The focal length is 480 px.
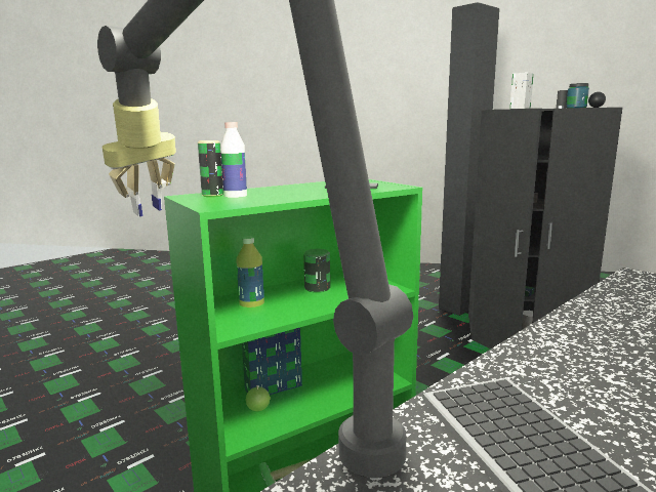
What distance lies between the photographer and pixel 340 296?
131.8cm

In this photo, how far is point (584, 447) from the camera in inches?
20.62

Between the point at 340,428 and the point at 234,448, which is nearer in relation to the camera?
the point at 340,428

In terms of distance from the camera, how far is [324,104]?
46.0 centimetres

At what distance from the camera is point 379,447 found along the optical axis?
0.502m

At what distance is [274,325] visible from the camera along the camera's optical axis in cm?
113.9

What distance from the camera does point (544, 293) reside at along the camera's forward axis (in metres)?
2.245

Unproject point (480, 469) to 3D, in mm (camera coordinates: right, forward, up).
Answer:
(163, 517, -240)

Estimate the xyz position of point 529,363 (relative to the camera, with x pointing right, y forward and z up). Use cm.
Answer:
(30.9, 73.9, -18.0)

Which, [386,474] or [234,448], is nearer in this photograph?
[386,474]

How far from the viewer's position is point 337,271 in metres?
1.536

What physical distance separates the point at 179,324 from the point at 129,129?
68.7 cm

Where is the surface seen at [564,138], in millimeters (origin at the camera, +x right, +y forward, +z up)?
(1012, 2064, 459)

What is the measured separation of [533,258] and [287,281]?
1.608m

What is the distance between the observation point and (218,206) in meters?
1.044

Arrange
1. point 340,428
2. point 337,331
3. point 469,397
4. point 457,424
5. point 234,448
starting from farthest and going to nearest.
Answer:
point 234,448 → point 469,397 → point 457,424 → point 340,428 → point 337,331

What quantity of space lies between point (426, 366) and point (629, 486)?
1701mm

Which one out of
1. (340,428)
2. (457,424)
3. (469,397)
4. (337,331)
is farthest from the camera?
(469,397)

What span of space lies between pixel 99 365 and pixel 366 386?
6.719 ft

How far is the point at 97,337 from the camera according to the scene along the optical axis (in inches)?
97.43

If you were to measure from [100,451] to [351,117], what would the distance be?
1612 mm

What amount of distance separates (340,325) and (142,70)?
1.483ft
